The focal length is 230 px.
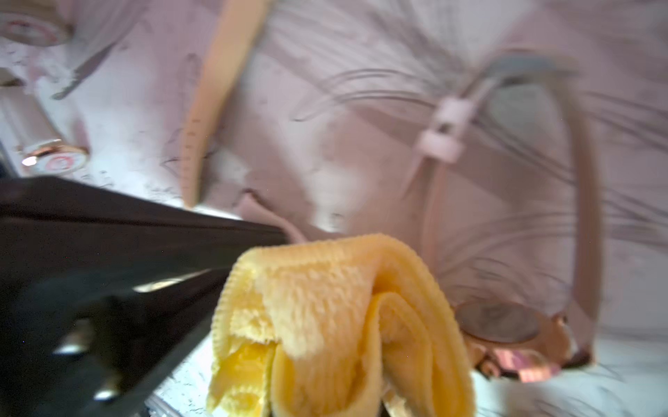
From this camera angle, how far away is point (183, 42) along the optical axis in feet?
0.342

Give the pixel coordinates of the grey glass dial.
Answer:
(498, 320)

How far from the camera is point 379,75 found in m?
0.075

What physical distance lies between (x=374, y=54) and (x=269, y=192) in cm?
6.8

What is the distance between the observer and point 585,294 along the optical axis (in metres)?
0.071

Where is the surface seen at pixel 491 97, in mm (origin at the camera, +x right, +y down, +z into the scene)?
(45, -28, 65)

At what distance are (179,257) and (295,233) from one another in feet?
0.156

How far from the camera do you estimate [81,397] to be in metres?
0.063

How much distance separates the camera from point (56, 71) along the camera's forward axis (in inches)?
6.14

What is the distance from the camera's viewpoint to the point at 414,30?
0.222ft

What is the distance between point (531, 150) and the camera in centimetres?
6.5

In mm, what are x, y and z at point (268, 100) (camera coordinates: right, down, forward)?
(-24, -39, 95)

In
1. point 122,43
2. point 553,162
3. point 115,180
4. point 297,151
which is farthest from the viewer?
point 115,180

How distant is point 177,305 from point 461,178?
0.112m

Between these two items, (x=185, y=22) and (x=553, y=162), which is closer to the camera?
(x=553, y=162)

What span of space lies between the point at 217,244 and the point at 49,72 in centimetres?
19.9

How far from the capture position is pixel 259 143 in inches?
4.10

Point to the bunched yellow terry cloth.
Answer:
[325,306]
